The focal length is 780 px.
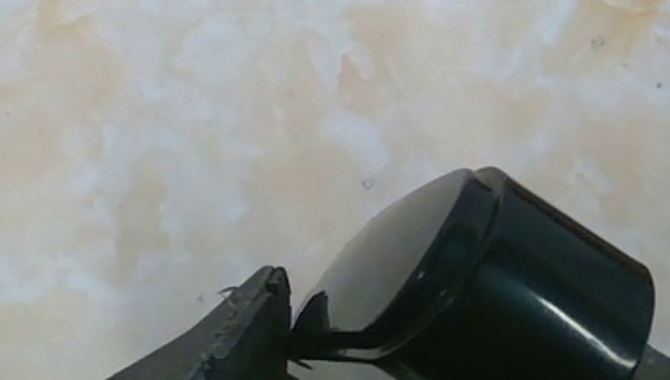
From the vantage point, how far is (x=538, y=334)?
0.100 m

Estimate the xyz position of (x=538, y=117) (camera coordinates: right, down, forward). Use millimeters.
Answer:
(71, -25, 263)

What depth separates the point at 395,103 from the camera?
10.29 inches

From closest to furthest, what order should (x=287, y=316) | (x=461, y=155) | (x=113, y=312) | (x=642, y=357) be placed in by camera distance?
(x=642, y=357) < (x=287, y=316) < (x=113, y=312) < (x=461, y=155)

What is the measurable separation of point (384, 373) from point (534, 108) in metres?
0.174

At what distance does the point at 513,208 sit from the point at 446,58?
16.7 centimetres

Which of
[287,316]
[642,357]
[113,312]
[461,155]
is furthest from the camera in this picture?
[461,155]

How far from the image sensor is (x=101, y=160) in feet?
0.822

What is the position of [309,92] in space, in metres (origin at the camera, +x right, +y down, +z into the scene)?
(-0.008, -0.033, 0.261)

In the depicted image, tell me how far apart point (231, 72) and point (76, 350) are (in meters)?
0.099

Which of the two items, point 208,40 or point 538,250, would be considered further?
point 208,40

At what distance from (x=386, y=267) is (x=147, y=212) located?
0.468ft

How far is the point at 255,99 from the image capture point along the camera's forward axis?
0.259 meters

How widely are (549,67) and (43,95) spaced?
169 millimetres

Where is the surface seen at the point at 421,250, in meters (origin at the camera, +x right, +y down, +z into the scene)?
(0.013, 0.009, 0.111)

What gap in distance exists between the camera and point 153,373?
9.7cm

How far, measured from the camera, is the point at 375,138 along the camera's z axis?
10.13 inches

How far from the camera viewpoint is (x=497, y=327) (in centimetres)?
10.2

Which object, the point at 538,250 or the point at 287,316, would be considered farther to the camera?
the point at 287,316

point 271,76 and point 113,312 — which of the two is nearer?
point 113,312

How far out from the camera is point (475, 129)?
0.854 ft

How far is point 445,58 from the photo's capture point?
0.267 meters
